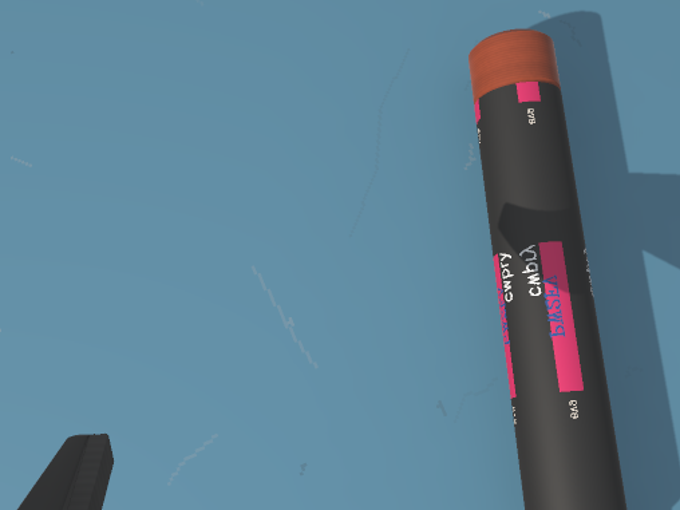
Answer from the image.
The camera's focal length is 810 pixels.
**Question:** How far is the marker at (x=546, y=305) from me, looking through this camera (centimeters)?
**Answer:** Estimated at 14.0 centimeters.

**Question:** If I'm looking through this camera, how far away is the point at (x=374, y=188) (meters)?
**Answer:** Depth: 0.163 meters.

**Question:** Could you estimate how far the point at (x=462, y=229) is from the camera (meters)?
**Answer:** It's about 0.161 meters away.

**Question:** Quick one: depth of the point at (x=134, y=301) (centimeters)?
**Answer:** Estimated at 15.6 centimeters.

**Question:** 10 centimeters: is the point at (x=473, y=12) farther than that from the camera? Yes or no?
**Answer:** yes

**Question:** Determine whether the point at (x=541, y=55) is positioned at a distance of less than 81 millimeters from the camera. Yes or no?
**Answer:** no

